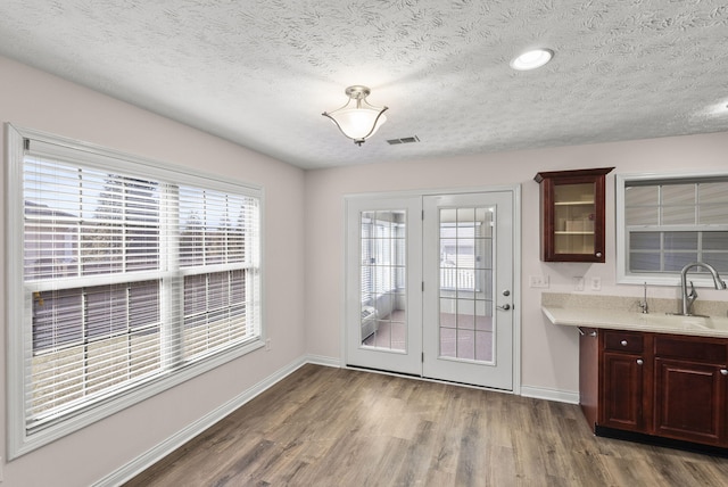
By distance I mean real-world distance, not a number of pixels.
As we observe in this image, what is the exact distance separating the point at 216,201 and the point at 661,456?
3.97 m

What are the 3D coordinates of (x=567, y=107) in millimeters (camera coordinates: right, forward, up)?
(1418, 2355, 949)

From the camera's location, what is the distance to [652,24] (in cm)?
143

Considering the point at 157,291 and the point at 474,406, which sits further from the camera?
the point at 474,406

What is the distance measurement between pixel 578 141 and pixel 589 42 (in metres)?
1.80

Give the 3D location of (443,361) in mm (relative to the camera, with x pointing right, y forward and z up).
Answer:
(869, 3709, -1295)

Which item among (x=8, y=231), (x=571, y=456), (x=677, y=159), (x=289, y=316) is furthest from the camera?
(x=289, y=316)

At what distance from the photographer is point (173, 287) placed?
102 inches

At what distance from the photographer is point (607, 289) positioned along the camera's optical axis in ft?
10.3

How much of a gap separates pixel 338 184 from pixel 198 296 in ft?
6.79

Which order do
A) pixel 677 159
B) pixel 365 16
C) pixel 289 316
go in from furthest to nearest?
pixel 289 316
pixel 677 159
pixel 365 16

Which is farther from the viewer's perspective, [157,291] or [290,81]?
[157,291]

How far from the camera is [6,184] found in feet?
5.50

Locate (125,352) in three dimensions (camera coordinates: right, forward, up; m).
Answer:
(-1.60, 2.26, -0.73)

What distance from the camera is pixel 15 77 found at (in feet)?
5.63

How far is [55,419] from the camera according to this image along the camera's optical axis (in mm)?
1881

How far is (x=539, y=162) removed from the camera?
11.0 feet

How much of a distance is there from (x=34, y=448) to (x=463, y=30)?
298 cm

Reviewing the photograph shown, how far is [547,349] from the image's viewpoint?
10.9 feet

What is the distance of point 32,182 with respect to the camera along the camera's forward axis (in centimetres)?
179

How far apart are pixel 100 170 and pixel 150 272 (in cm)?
75

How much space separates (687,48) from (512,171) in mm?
1839
